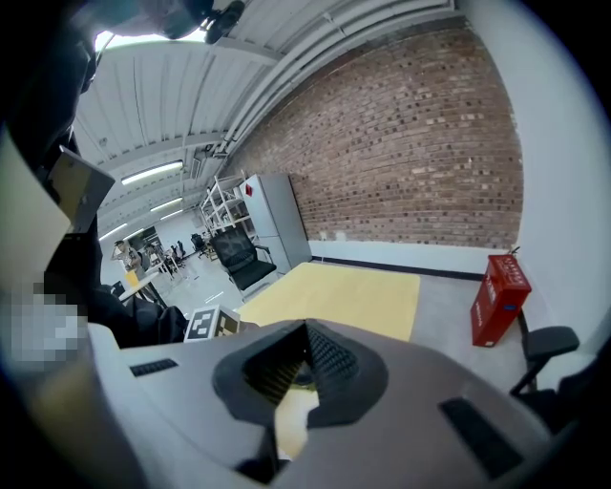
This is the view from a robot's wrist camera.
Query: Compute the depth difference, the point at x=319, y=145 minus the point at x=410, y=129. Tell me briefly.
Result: by 2.1 ft
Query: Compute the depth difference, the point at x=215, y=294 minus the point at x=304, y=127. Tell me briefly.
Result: by 2.6 ft
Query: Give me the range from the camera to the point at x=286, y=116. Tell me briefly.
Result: Maybe 5.1 ft.
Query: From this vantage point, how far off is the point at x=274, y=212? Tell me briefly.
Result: Somewhere near 6.0 ft.
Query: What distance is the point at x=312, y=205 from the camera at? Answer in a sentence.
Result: It's about 6.6 ft away.
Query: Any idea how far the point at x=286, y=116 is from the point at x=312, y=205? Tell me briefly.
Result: About 4.3 ft, straight-line.
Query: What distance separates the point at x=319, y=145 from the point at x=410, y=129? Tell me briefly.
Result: Straight line: 3.3 ft.
